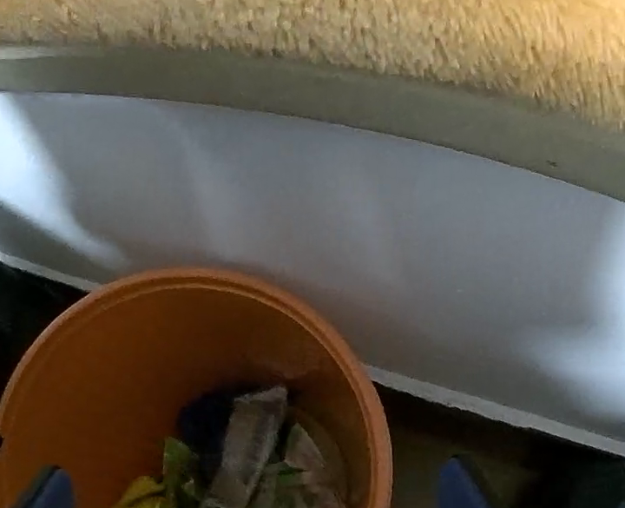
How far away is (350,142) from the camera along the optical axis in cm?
18.8

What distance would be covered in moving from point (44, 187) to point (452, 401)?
361 millimetres

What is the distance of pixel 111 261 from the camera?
1.369 feet

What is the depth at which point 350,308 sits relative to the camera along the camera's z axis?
1.112 ft

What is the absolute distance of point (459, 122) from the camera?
128mm

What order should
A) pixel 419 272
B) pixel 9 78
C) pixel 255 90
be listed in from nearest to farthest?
pixel 255 90, pixel 9 78, pixel 419 272

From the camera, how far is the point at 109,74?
156mm

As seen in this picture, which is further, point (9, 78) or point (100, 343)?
point (100, 343)

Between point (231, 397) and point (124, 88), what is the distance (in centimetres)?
35.0

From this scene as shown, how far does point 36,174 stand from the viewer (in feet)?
1.003

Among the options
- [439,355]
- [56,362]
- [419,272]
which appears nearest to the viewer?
[419,272]

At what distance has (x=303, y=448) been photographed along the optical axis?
0.443 meters

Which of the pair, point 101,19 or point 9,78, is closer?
point 101,19

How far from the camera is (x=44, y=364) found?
0.304 m

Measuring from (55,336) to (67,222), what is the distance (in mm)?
103

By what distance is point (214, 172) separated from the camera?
0.794 ft

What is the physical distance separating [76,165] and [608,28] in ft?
0.886

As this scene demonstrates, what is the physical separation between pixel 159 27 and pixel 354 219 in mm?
136

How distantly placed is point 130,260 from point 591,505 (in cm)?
39.9

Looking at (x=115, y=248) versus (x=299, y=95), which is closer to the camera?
(x=299, y=95)

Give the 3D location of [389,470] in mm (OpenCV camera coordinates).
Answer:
(40, 106, 249)

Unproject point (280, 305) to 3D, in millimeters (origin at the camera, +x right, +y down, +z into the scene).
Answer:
(-18, 29, 297)

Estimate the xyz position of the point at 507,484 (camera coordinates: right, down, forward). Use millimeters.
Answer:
(184, 204, 434)
